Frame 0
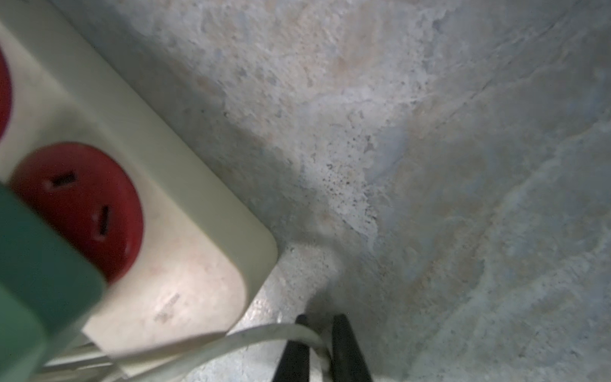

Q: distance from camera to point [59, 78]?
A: 0.068 m.
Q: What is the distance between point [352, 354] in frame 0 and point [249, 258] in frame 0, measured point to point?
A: 0.039 m.
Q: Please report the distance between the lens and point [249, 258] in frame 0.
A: 0.073 m.
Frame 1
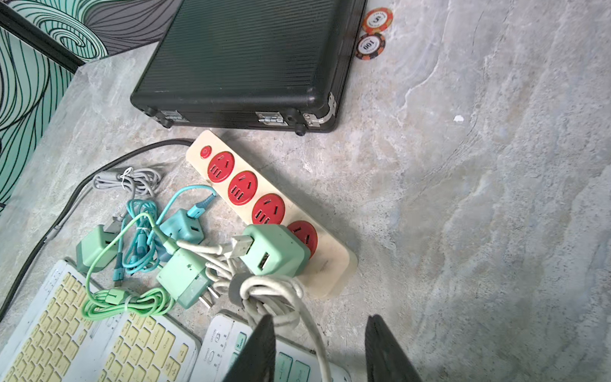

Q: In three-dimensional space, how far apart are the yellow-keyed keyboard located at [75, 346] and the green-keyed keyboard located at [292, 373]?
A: 0.290 m.
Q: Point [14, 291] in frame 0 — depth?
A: 0.049 m.
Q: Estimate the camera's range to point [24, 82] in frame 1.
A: 0.600 m.
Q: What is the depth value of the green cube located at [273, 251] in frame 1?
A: 0.184 m.
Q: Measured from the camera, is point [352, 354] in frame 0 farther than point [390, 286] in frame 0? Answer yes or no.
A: No.
